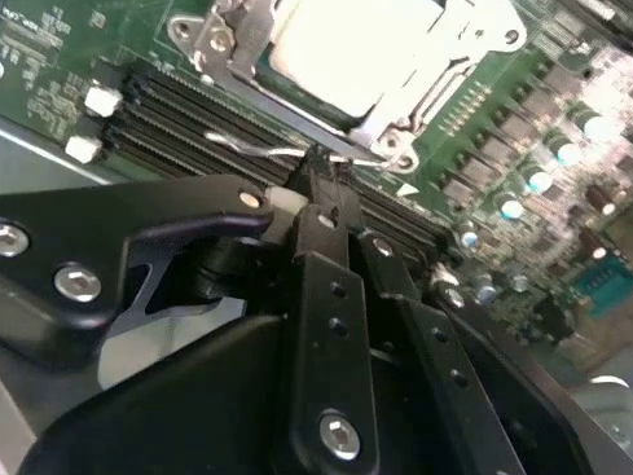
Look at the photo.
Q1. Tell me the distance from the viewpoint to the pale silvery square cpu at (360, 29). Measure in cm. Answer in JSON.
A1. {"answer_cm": 15.9}

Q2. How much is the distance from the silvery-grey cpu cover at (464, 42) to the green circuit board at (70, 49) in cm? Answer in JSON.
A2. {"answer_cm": 13.1}

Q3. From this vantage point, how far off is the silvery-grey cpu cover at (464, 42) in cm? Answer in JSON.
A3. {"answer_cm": 16.6}

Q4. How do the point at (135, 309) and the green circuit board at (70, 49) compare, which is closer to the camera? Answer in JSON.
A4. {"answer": "point at (135, 309)"}

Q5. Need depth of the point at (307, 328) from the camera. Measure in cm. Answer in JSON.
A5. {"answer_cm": 8.0}

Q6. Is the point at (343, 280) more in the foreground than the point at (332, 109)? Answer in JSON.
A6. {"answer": true}

